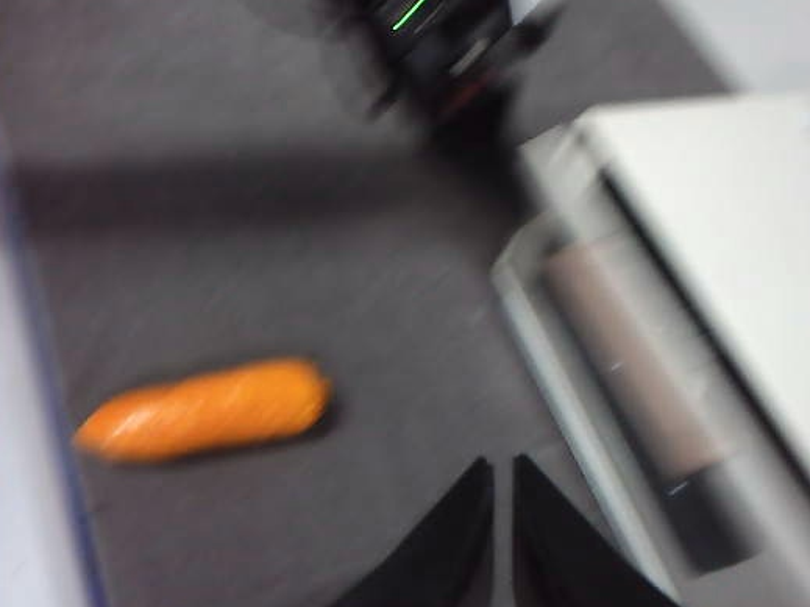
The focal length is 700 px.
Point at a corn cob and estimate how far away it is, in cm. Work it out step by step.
Position in the image: (206, 408)
Edge pixels: (195, 376), (210, 451)
Size in the image = √((210 − 195)² + (451 − 376)²) = 76 px
True size ≈ 4.6 cm
Distance = focal length × true size / size in the image = 700 × 4.6 / 76 = 42.4 cm
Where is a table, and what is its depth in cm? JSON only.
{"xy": [269, 250], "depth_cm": 53.1}
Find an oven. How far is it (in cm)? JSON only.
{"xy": [768, 298], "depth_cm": 38.3}
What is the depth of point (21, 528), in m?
0.387
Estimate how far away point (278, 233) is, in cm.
54.2
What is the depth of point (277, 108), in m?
0.608
